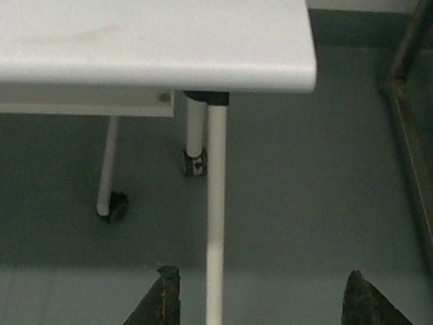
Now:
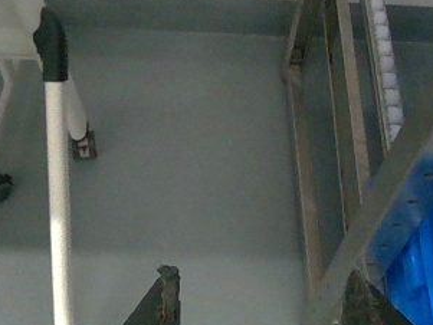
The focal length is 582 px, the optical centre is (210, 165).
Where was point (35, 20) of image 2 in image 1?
hidden
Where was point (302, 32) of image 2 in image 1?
[412, 46]
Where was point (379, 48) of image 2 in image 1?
out of view
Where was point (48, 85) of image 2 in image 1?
[214, 109]
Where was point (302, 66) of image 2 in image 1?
[405, 80]
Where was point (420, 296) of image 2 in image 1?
out of view
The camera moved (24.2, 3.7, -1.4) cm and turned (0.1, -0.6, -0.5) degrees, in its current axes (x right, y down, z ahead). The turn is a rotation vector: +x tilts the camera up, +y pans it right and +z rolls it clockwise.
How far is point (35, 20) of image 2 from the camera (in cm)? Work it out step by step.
In image 1: hidden, so can't triangulate
Depth by eye ~ 77.9 cm
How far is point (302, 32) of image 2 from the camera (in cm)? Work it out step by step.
In image 1: (412, 46)
Lens distortion: small
Corrected for the turn = (412, 46) rotated by (-0.1, 0.6, 0.5) degrees = (420, 48)
Disparity in x = 420 - 302 = 118 px
Pixels from centre = 420 - 210 = 210 px
Depth = (focal length * move right - pixels from centre * move ahead) / disparity = (582 * 24.2 - 210 * (-1.4)) / 118 = (14084.4 - (-294)) / 118 = 14378.4 / 118 = 121.9 cm
